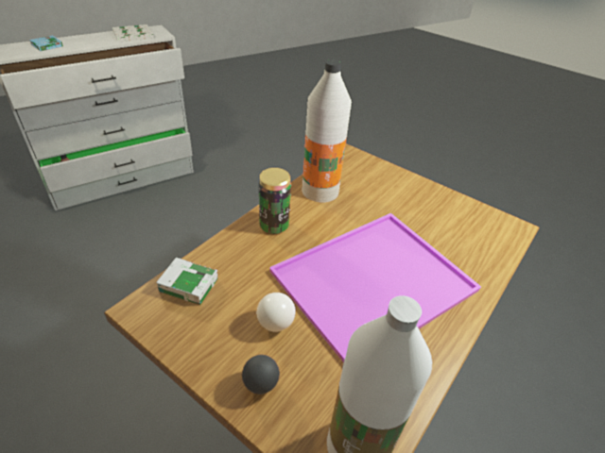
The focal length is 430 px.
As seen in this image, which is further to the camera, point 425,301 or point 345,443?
point 425,301

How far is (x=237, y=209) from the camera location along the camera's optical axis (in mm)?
2366

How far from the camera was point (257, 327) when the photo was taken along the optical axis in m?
0.745

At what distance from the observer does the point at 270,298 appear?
713 millimetres

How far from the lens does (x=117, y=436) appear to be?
145.4cm

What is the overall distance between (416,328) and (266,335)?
370 millimetres

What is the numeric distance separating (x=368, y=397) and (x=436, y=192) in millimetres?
726

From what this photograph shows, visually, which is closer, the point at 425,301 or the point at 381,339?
the point at 381,339

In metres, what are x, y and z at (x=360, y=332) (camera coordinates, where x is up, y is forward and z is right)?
(-0.110, 0.450, 0.060)

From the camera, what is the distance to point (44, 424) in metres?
1.471

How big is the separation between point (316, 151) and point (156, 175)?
1.765m

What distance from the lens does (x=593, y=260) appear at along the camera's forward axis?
2217 millimetres

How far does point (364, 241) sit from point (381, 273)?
0.093 meters

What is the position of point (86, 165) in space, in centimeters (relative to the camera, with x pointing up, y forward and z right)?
(30.1, 214.2, -106.7)

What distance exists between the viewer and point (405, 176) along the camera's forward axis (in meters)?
1.106

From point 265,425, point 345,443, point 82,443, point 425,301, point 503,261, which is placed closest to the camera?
point 345,443

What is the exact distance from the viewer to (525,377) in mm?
1701

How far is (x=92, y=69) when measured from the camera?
1.857 m

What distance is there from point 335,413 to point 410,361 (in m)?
0.169

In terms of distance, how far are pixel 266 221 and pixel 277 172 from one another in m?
0.106

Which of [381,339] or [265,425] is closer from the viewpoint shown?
[381,339]

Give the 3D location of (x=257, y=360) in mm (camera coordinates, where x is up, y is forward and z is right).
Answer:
(-197, 635, -66)

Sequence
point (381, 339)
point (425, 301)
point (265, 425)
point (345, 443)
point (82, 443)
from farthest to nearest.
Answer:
point (82, 443) → point (425, 301) → point (265, 425) → point (345, 443) → point (381, 339)
